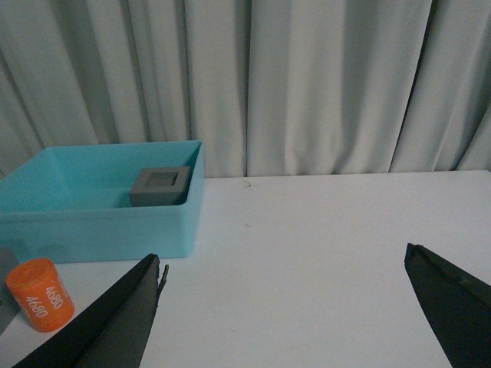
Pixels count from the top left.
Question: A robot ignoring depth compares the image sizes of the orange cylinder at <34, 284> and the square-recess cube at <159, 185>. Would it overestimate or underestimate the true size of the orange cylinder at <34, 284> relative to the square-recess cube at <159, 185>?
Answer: Overestimate.

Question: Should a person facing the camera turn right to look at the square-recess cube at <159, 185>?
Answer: Yes.

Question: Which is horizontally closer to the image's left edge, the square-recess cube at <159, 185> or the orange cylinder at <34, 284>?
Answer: The orange cylinder.

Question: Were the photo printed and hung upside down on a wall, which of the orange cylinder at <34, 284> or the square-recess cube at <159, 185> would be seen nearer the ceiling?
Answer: The orange cylinder.

